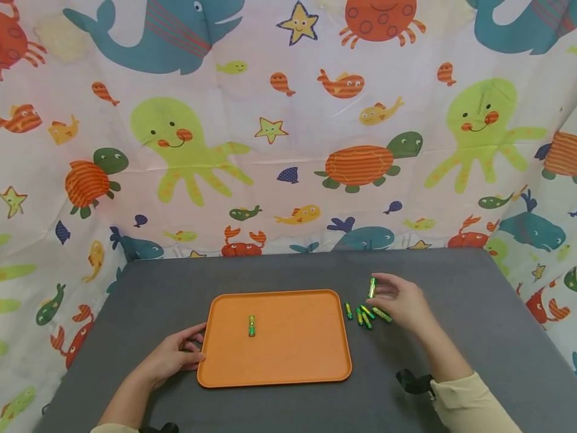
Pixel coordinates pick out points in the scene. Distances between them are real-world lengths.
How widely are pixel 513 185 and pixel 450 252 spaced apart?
246 mm

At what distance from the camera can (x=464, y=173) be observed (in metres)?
0.655

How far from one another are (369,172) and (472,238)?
1.303ft

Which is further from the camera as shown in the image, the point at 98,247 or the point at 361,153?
the point at 98,247

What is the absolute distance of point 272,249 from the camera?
82.8cm

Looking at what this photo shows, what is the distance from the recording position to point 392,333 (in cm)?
62.1

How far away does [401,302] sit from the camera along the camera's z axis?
1.628 ft

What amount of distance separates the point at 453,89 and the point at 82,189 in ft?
2.631

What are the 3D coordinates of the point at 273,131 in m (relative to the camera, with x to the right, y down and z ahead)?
(-0.029, -0.188, 0.583)

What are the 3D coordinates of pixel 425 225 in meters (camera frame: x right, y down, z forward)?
(0.362, 0.026, 0.760)

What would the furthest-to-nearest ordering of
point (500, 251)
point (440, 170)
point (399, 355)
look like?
point (500, 251)
point (440, 170)
point (399, 355)

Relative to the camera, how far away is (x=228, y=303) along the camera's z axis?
2.314 ft

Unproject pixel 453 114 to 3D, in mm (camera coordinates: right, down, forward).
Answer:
(321, -222, 558)

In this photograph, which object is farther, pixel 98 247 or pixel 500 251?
pixel 500 251

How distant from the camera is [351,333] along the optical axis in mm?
629

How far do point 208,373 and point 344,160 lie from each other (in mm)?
557

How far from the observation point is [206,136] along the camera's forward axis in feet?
1.976

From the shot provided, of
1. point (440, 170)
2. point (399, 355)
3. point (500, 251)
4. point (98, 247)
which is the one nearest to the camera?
point (399, 355)

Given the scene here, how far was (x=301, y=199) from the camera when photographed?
27.85 inches

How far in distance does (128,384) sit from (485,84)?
33.57 inches

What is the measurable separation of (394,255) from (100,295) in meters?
0.761

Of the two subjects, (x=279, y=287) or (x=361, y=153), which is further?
(x=279, y=287)

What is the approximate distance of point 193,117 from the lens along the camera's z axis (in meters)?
0.575
